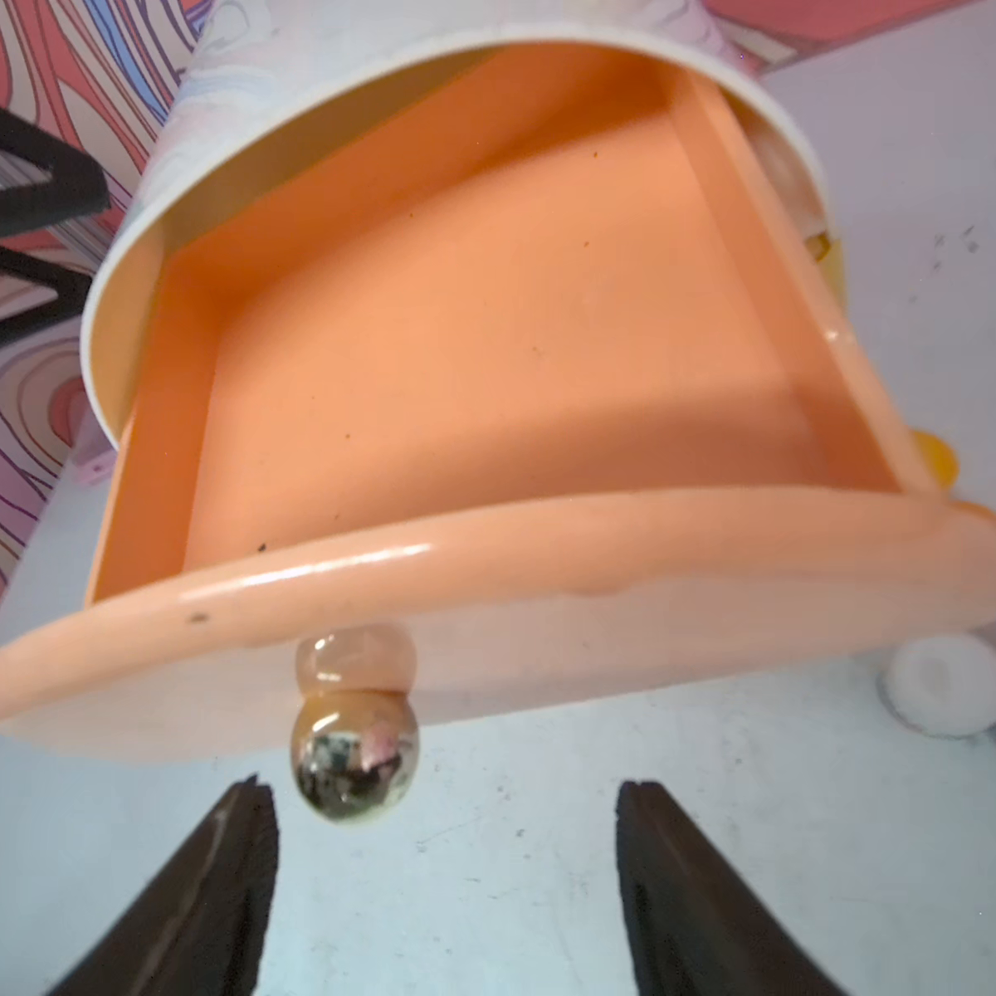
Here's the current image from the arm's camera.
end effector lateral offset to the round gold knob:
left by 1.8 cm
sensor-to-round gold knob distance:
9.5 cm
